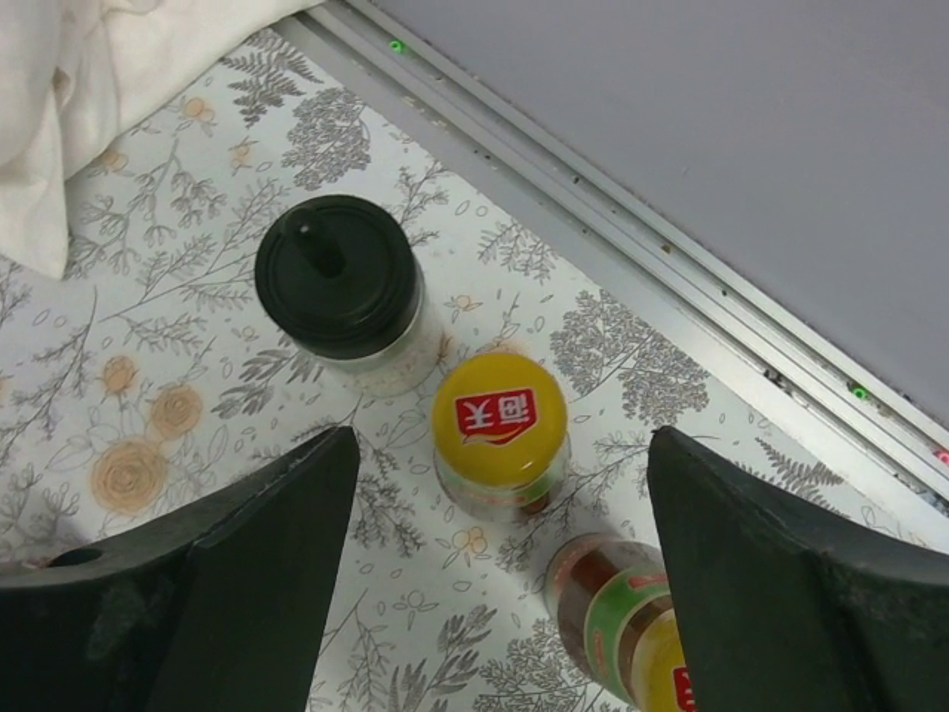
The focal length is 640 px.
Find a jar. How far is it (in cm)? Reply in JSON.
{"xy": [341, 288], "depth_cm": 24.3}
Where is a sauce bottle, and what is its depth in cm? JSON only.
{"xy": [608, 594], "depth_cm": 19.5}
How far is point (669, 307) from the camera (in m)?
0.370
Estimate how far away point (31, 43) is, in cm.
29.7
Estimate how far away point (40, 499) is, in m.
0.334
